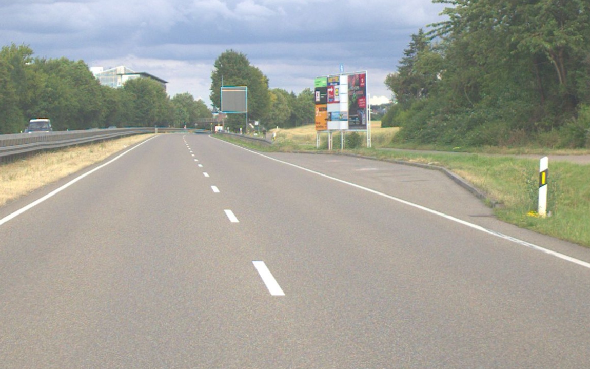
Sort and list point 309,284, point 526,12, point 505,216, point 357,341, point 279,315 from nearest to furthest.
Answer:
point 357,341, point 279,315, point 309,284, point 505,216, point 526,12

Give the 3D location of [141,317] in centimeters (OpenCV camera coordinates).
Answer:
(-122, 105, 1396)

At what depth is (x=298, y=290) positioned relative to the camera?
1631cm

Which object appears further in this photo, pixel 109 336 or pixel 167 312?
pixel 167 312

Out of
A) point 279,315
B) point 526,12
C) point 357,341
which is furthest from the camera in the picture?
point 526,12

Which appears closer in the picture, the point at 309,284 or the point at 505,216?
the point at 309,284

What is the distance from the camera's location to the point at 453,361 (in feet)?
38.3

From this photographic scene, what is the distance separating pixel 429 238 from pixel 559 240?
5.69ft

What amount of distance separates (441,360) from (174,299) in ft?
14.1

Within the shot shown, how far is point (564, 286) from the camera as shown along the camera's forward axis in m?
16.9

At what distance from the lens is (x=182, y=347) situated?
12094 mm

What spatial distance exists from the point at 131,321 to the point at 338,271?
5.24 m

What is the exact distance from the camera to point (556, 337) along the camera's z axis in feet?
42.4

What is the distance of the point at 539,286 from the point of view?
16.9 metres

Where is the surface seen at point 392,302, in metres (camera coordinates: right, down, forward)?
(0.85, 1.02, 15.38)

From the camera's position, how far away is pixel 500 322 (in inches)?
545

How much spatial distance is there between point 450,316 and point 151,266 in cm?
535

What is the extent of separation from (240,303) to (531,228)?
11.6 m

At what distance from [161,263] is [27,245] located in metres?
3.11

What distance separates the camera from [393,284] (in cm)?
1698

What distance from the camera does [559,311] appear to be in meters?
14.7

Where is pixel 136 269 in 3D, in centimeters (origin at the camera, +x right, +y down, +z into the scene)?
(-169, 89, 1866)

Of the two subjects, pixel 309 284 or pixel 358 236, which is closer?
pixel 309 284
